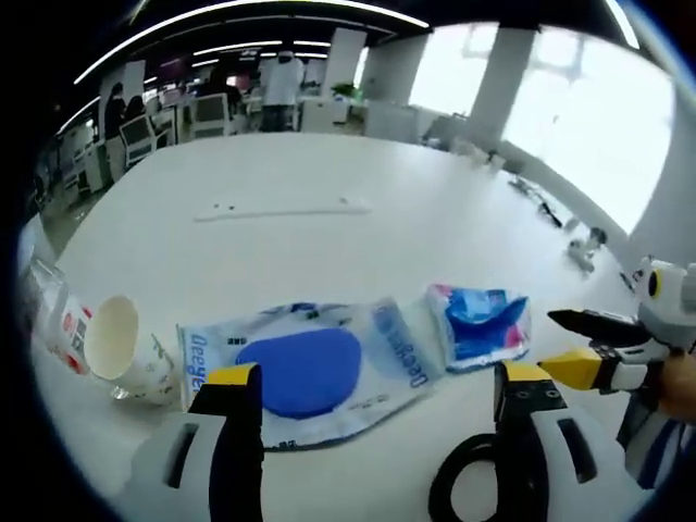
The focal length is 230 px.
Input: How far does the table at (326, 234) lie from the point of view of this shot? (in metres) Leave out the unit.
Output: 0.319
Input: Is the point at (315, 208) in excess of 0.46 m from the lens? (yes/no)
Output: No
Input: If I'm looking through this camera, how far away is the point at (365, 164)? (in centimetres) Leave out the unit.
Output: 56.9
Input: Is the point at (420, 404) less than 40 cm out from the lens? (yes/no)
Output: Yes
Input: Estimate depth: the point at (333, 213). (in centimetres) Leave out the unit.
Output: 36.2
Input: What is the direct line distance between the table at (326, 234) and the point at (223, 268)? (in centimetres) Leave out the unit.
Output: 14.9
